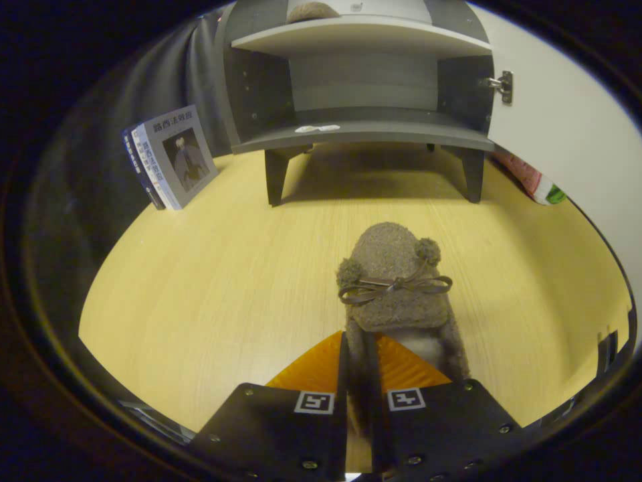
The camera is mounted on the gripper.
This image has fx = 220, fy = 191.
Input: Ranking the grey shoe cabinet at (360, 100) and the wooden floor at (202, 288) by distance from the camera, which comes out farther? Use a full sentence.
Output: Of the grey shoe cabinet at (360, 100) and the wooden floor at (202, 288), the one sitting further away is the grey shoe cabinet.
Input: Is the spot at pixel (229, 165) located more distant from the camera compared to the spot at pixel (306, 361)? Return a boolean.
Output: true
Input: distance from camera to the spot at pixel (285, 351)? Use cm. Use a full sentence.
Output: From the lens, the spot at pixel (285, 351) is about 16.9 centimeters away.
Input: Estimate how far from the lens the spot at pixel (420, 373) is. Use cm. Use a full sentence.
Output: From the lens, the spot at pixel (420, 373) is about 8.0 centimeters away.
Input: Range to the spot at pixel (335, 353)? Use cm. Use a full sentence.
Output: The spot at pixel (335, 353) appears at a camera distance of 11.4 centimeters.
